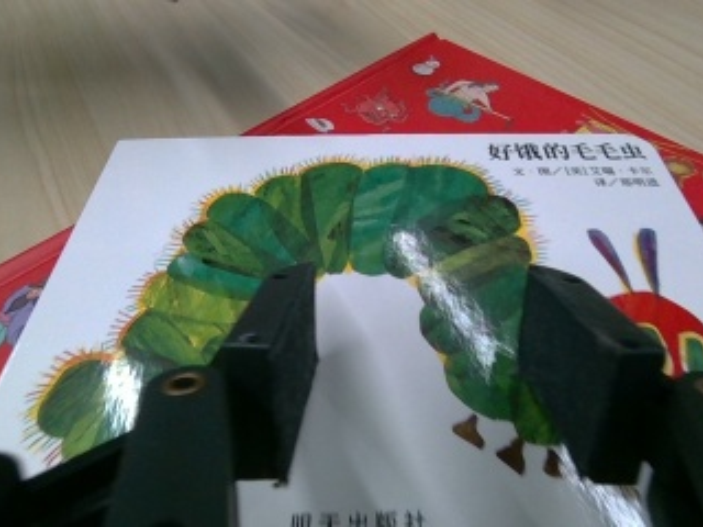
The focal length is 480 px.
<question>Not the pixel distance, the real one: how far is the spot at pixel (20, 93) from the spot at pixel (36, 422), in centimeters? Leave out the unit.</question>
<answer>19.9</answer>
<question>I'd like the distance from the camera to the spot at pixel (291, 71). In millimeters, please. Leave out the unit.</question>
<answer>234</answer>
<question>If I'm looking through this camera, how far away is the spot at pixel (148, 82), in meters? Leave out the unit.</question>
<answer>0.236</answer>
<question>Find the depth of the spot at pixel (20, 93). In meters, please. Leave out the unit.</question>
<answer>0.238</answer>
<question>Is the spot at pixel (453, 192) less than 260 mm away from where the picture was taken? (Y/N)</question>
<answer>Y</answer>
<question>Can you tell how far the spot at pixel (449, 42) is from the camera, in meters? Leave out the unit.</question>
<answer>0.223</answer>
